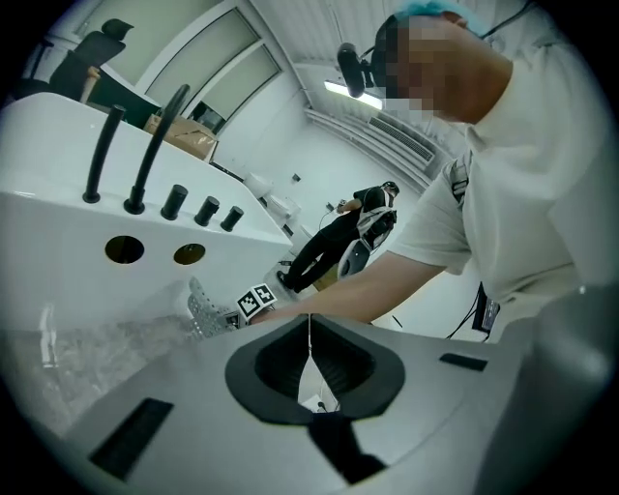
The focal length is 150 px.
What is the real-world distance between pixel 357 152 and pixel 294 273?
2.945m

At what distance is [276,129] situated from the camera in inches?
115.09

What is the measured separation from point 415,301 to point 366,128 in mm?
3423

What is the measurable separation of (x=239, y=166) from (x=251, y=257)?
10.980 ft

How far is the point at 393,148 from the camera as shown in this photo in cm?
209.5

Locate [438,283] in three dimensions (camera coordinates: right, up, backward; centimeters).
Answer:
(236.8, -69.7, -210.2)

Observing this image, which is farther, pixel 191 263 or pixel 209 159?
pixel 209 159

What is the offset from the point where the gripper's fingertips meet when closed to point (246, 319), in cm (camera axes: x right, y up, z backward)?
(-17.1, -14.0, -23.1)

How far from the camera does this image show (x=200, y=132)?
1140 mm

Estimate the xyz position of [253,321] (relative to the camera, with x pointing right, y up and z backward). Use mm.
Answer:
(-144, -200, -347)

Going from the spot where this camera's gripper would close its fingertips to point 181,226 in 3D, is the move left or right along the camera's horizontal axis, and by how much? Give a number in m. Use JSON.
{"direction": "left", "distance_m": 0.351}

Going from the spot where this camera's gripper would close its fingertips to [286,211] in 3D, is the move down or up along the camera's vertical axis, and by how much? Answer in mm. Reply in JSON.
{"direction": "up", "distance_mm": 734}

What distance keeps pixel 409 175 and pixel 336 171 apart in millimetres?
1500

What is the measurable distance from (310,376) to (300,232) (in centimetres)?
199.0

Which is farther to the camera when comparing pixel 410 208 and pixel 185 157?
pixel 410 208

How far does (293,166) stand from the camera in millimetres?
3378

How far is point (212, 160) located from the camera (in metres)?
1.505

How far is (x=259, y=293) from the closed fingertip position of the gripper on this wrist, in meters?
0.303

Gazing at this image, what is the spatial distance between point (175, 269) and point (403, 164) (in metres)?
3.122

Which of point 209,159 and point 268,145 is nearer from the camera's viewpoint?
point 209,159

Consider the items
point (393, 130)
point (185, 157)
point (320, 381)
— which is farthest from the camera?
point (393, 130)

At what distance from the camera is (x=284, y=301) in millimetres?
1384

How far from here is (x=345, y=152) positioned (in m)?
2.920

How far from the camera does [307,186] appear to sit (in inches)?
126.23

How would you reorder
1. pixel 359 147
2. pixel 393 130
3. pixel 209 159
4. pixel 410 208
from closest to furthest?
1. pixel 209 159
2. pixel 393 130
3. pixel 410 208
4. pixel 359 147

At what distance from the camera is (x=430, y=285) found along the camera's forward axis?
2154mm

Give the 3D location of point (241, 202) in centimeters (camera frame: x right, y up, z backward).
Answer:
(-50.5, 32.5, -101.6)
